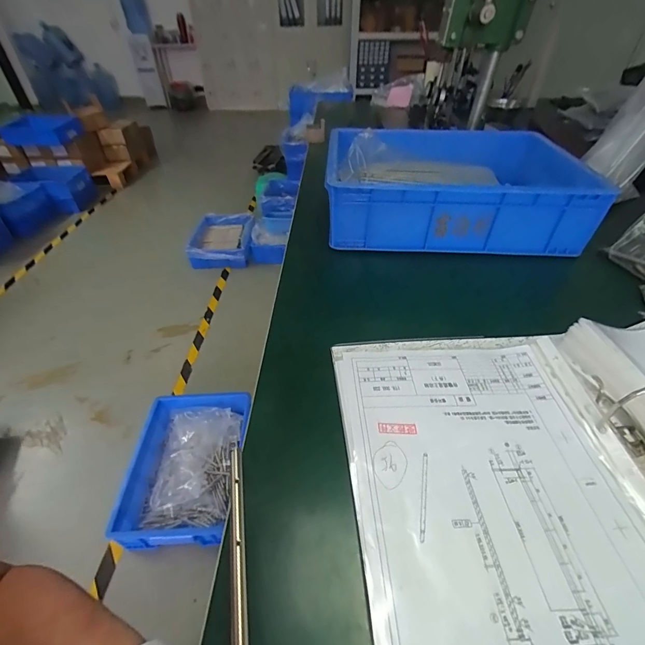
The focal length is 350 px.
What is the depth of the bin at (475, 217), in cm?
62.3
